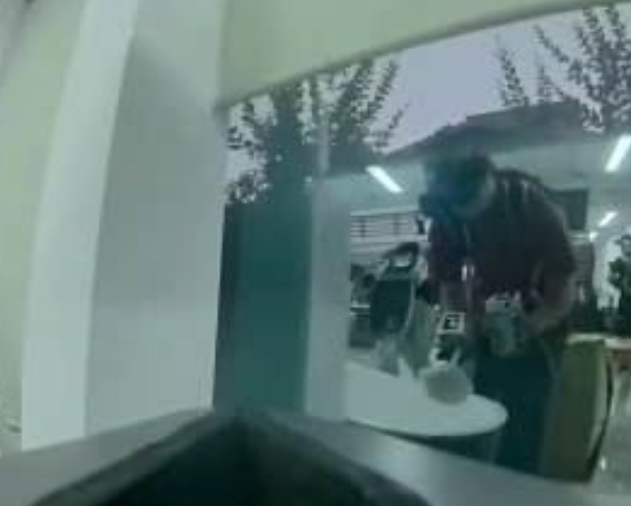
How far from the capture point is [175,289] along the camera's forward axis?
453mm

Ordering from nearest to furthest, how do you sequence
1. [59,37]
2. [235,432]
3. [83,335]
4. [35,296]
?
1. [235,432]
2. [83,335]
3. [35,296]
4. [59,37]

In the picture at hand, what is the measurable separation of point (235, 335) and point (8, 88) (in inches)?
70.50

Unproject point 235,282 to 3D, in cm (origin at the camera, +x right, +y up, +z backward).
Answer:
(-13.1, -4.9, -59.3)

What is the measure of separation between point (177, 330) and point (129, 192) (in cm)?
19.2

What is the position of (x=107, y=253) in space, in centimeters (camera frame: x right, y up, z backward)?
(-22.8, -0.2, -36.1)

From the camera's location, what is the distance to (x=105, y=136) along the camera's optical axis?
1.214ft

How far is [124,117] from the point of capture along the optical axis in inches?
14.83

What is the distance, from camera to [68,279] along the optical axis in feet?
1.23

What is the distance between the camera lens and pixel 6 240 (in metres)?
0.92

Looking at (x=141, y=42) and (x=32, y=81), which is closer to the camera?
(x=141, y=42)

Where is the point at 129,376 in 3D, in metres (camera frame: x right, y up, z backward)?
(-0.214, -0.150, -0.385)

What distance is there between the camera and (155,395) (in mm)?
418

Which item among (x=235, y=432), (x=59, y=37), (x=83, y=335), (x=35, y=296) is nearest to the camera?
(x=235, y=432)

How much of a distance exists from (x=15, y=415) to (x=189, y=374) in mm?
713

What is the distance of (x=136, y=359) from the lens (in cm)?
39.5

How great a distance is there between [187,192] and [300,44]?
0.25 meters

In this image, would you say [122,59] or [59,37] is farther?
[59,37]

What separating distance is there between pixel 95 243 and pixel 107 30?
1.062 ft

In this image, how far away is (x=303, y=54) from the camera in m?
0.43

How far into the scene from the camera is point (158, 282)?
1.398 feet

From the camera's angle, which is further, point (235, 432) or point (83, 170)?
point (83, 170)

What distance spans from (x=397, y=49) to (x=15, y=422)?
44.56 inches
